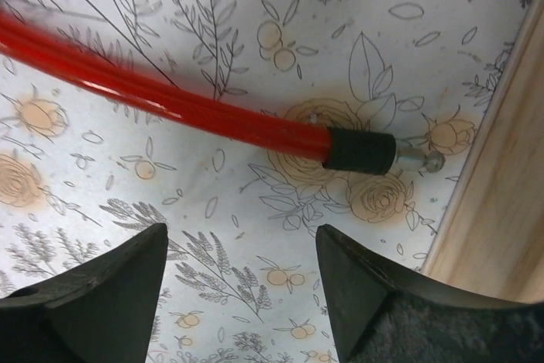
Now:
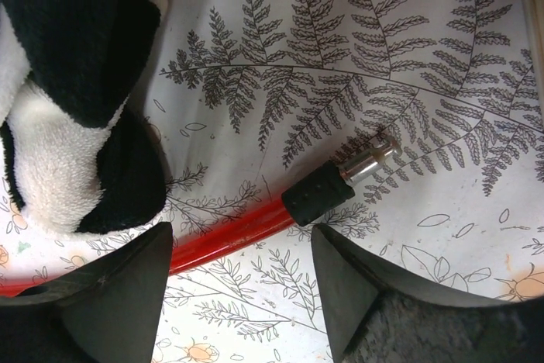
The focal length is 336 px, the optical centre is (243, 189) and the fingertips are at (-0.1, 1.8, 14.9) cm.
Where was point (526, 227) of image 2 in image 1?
[478, 59]
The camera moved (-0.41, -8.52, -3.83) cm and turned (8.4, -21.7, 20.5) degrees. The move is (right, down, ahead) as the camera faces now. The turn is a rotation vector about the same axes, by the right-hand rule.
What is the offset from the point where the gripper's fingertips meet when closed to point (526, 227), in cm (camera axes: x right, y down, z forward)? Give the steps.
Match in image 1: (478, 59)
Lens distortion: small
Corrected for the turn = (478, 59) rotated by (-8.4, 21.7, -20.5) degrees = (626, -49)
Disparity in y = -49 − 227 = -276 px
Pixels from centre = -49 − 189 = -238 px
Depth = (focal length × move down − pixels from centre × move ahead) ÷ disparity = (336 × (-8.52) − (-238) × (-3.83)) ÷ (-276) = (-2862.72 − 911.54) ÷ (-276) = -3774.26 ÷ (-276) = 13.7 cm
Right of the camera ≈ 11.7 cm
Down from the camera ≈ 1.6 cm
Offset = (right, down, depth) − fingertips = (11.7, 1.6, 13.7) − (-0.1, 1.8, 14.9) = (11.8, -0.2, -1.2) cm
Between the fingers? no
